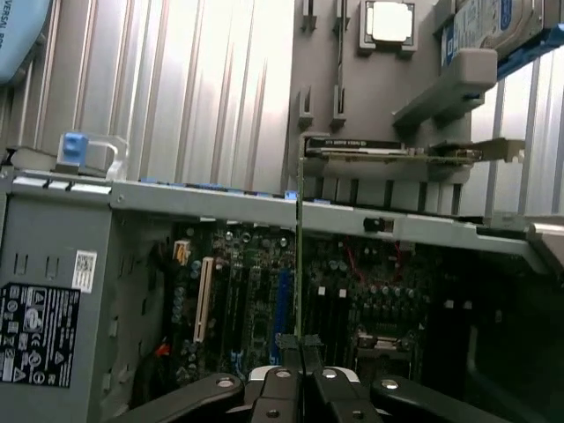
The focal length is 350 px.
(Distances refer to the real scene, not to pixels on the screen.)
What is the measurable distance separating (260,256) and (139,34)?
285 mm

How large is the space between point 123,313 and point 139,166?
18.2 centimetres

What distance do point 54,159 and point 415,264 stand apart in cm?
35.1

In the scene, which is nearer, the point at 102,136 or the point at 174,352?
the point at 174,352

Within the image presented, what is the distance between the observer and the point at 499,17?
0.951 ft

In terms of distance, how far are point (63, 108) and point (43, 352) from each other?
278mm

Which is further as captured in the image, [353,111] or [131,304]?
[353,111]

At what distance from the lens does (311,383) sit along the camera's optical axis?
3.95 inches

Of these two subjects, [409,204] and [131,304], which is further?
[409,204]

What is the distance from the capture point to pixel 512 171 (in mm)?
402

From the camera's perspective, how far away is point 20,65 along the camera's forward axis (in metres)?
0.360

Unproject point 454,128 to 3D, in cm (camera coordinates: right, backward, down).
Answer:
(19.7, -39.3, -10.0)

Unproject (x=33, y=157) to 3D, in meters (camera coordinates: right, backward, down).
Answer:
(-0.170, -0.236, -0.040)

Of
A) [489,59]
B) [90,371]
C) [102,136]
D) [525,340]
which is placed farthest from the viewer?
[102,136]

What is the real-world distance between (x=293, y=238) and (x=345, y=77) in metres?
0.190

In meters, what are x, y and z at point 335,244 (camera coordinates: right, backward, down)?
(0.058, -0.374, 0.031)

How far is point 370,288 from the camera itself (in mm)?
372

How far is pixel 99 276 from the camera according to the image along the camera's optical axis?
224mm

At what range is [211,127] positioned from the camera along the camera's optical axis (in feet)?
1.278

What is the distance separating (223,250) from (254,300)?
0.207ft

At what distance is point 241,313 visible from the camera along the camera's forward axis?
14.55 inches

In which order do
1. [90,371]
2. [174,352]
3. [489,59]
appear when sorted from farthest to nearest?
[174,352] > [489,59] > [90,371]

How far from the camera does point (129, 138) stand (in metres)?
0.387
